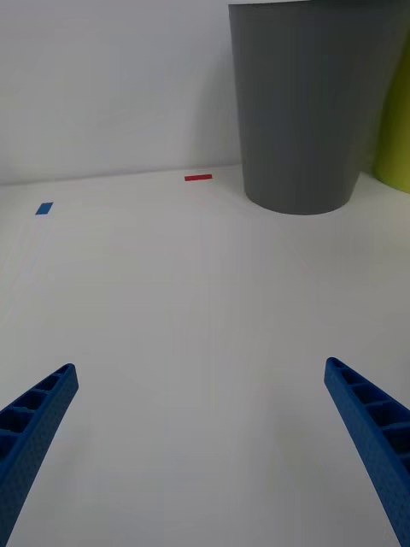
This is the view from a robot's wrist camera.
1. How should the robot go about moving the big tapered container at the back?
Since it looks too wide to grasp around, try gently pinching its rim or pushing it slowly from low on its side so it doesn't tip.
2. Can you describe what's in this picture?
Two gripper fingers reach over a mostly empty white surface, with a tapered container and part of another one at the back right and two small pieces of coloured tape or similar marks near the wall.
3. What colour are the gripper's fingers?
Dark blue
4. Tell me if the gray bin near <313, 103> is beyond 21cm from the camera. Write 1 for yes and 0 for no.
1
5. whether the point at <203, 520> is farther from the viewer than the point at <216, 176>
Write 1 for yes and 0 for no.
0
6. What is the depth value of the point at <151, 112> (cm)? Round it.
~53cm
